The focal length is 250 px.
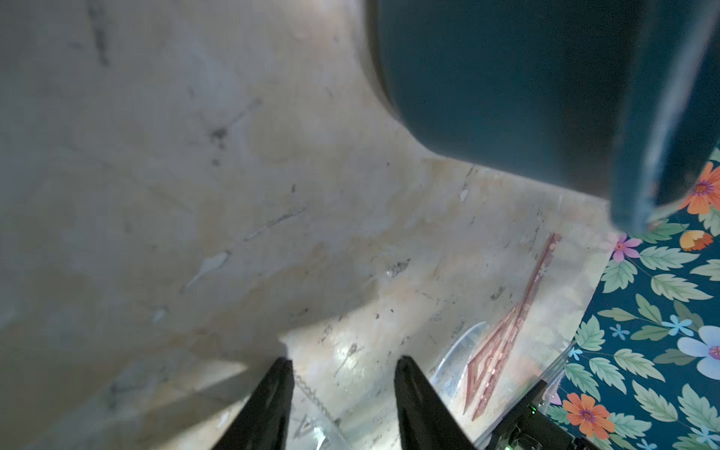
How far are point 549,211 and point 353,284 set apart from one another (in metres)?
0.21

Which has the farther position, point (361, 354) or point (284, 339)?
point (361, 354)

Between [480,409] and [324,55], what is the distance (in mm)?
371

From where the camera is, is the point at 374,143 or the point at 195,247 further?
the point at 374,143

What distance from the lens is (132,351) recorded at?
6.8cm

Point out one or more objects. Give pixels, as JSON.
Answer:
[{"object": "clear stencil ruler", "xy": [311, 425]}, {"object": "dark teal storage box", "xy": [525, 85]}]

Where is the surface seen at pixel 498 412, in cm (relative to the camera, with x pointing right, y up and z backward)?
(21.5, -24.9, -35.8)

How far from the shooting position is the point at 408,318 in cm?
14.1

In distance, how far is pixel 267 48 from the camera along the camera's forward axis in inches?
2.50

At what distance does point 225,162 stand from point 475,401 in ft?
1.08

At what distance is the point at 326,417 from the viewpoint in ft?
0.41

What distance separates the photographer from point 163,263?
65 mm

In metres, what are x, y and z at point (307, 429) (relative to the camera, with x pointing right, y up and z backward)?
(-0.019, -0.090, -0.119)

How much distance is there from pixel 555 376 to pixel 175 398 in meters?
0.78

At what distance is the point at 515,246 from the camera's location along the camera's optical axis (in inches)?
7.88

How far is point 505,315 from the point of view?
0.790 feet

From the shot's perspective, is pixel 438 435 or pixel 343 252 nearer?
pixel 438 435

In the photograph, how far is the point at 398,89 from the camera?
77 millimetres
